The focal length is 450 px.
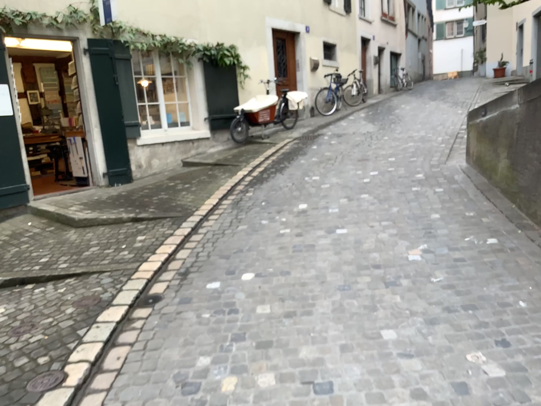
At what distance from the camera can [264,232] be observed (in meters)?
4.48

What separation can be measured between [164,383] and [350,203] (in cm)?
310

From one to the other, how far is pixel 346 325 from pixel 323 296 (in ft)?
1.35

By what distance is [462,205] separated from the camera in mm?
4395

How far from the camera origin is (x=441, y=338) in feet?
8.13

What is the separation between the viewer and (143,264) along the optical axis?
13.0ft

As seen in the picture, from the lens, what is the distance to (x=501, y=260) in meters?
3.26

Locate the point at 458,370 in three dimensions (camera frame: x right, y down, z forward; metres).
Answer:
(0.94, 0.82, 2.22)

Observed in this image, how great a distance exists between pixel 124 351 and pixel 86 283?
1187 mm

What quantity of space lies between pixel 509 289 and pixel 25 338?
310 centimetres

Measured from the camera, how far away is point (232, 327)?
9.36 ft

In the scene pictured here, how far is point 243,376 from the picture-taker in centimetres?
236

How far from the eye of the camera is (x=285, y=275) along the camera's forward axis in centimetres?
351

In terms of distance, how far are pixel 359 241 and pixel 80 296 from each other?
2.30m

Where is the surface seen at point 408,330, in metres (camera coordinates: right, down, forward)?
(0.81, 0.72, 2.60)

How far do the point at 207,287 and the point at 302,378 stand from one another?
4.48 ft

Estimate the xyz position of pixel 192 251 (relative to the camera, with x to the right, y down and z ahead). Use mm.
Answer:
(-687, 452, 4250)

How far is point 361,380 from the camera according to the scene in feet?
7.31
